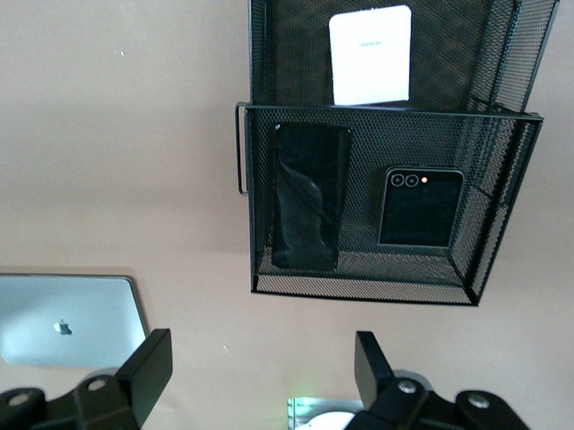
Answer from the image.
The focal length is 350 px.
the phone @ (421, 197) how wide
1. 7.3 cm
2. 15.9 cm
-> 1
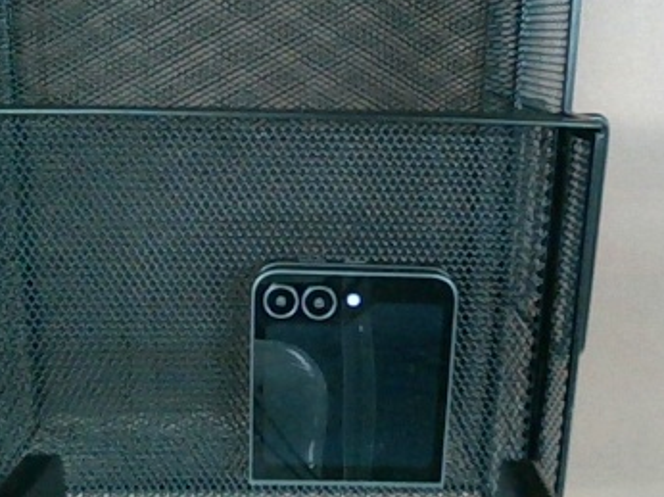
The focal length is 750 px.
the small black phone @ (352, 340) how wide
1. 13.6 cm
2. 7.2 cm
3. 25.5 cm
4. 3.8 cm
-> 2
